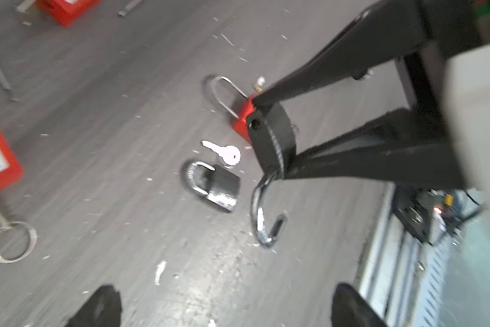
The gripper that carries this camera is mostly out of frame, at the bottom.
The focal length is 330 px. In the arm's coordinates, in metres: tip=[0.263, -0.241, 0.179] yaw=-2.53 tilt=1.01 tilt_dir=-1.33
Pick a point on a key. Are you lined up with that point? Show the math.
Key: at (227, 151)
Going straight down, the gripper lands at: (92, 296)
Gap right in the picture ≈ 0.108 m
Gap up in the picture ≈ 0.114 m
Picture right, in the arm's axes = (cos(yaw), sin(yaw)) = (cos(-2.53), sin(-2.53)) = (-0.819, -0.574)
Picture up, in the arm's axes = (-sin(yaw), cos(yaw)) = (0.574, -0.819)
Move = gap right × picture right + gap up × picture up = 0.108 × (-0.819, -0.574) + 0.114 × (0.574, -0.819) = (-0.023, -0.155) m
Goal = tip + move = (0.263, -0.241) + (-0.023, -0.155) = (0.240, -0.396) m
Length of the move = √((-0.023)² + (-0.155)²) = 0.157 m
Lined up (within 0.02 m)? 0.157 ≥ 0.02, so no
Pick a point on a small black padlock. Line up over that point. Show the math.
Small black padlock: at (221, 191)
Going straight down, the gripper lands at: (92, 296)
Gap right in the picture ≈ 0.095 m
Gap up in the picture ≈ 0.074 m
Picture right, in the arm's axes = (cos(yaw), sin(yaw)) = (cos(-2.53), sin(-2.53)) = (-0.819, -0.574)
Picture up, in the arm's axes = (-sin(yaw), cos(yaw)) = (0.574, -0.819)
Move = gap right × picture right + gap up × picture up = 0.095 × (-0.819, -0.574) + 0.074 × (0.574, -0.819) = (-0.035, -0.115) m
Goal = tip + move = (0.263, -0.241) + (-0.035, -0.115) = (0.228, -0.356) m
Length of the move = √((-0.035)² + (-0.115)²) = 0.120 m
Lined up before the move (within 0.02 m)? 0.120 ≥ 0.02, so no
